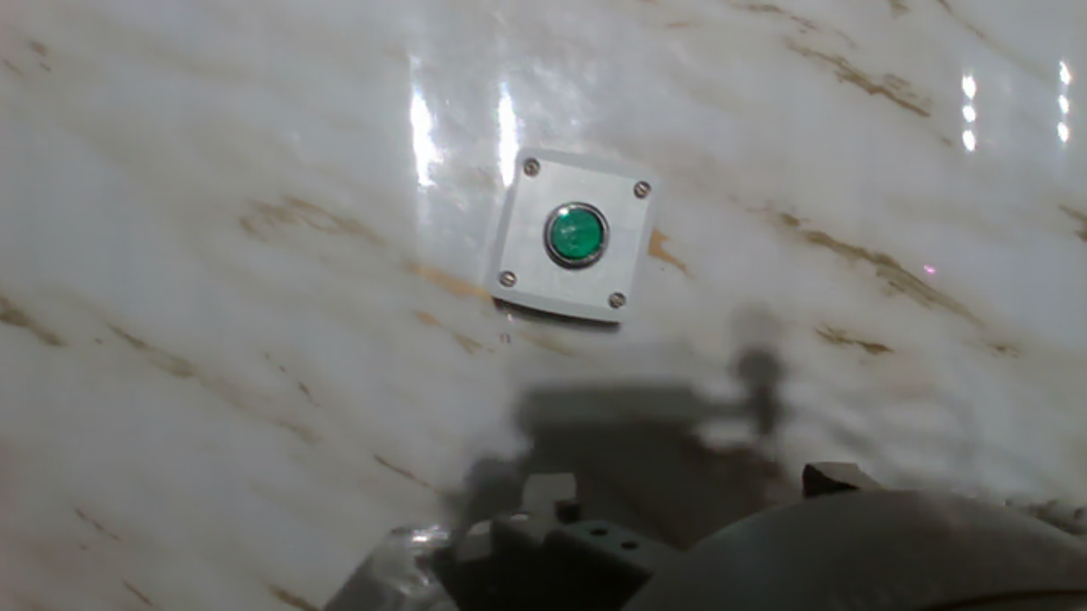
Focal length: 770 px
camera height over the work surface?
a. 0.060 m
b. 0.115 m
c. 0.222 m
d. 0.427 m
d. 0.427 m
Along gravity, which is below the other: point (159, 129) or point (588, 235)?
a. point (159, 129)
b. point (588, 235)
a. point (159, 129)
